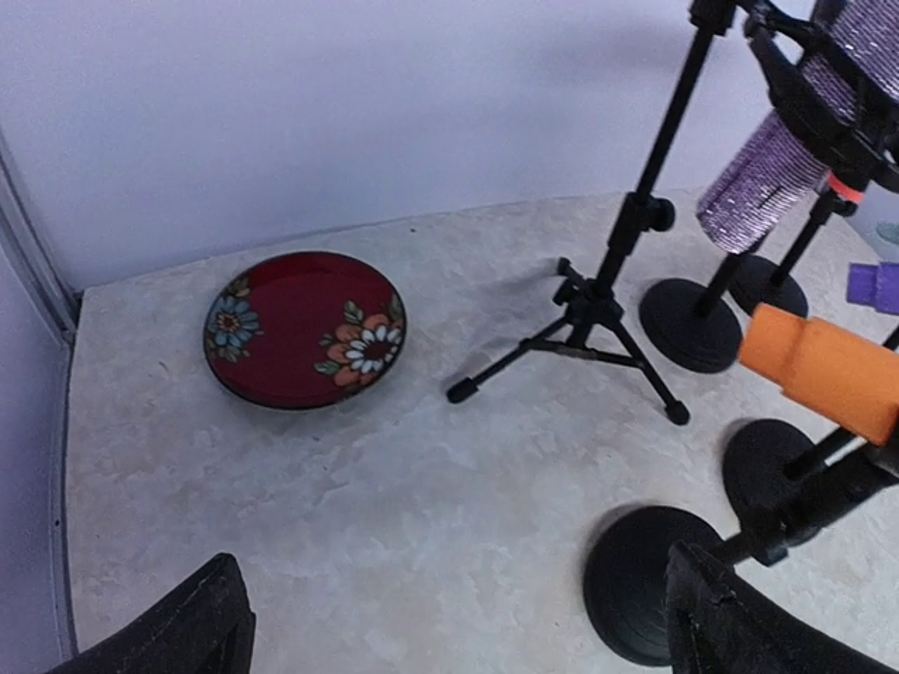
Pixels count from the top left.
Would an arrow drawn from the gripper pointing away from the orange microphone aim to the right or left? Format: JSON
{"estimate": "left"}
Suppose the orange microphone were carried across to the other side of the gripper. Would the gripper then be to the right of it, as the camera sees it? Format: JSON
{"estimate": "yes"}
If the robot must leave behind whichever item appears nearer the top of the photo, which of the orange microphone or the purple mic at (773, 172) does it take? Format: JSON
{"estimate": "the orange microphone"}
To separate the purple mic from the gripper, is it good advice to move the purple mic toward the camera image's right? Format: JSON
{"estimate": "yes"}
